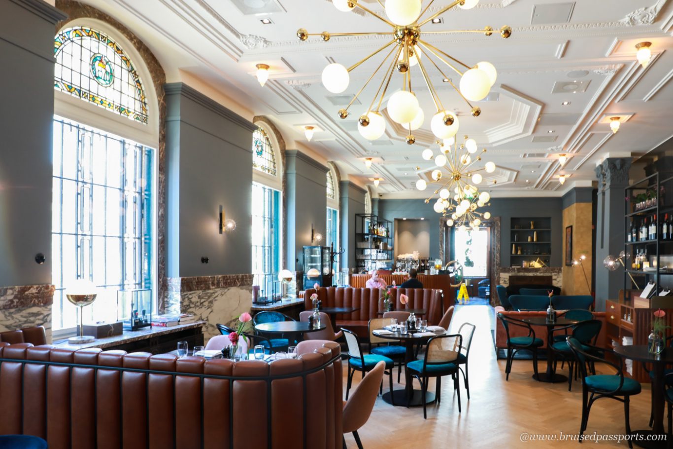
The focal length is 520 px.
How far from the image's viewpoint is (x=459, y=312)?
15.7 m

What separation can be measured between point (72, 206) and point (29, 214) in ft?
3.21

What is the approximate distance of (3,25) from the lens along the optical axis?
4.24 m

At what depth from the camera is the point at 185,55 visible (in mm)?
6336

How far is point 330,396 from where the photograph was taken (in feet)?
11.1

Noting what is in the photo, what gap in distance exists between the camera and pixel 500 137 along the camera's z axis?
1069cm

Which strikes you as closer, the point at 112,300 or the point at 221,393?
the point at 221,393

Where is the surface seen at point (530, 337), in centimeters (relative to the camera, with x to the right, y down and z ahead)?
(294, 171, 791)

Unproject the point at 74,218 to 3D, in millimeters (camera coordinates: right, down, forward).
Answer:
(-2753, -60, 5488)

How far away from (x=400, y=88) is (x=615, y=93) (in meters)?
2.95

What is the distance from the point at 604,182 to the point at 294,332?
871cm

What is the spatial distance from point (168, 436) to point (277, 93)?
18.0ft

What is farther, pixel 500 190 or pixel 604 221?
pixel 500 190

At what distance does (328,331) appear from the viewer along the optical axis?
762 cm

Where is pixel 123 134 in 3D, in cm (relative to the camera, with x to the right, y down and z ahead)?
(-250, -106, 614)

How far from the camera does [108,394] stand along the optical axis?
11.0ft

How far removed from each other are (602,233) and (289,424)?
1066cm

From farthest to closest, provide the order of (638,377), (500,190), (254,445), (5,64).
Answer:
1. (500,190)
2. (638,377)
3. (5,64)
4. (254,445)

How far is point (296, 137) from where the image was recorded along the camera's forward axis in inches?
442

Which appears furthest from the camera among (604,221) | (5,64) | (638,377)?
(604,221)

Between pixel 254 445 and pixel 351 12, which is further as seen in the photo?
pixel 351 12

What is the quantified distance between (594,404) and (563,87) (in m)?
4.15

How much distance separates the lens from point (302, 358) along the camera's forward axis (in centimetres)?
328
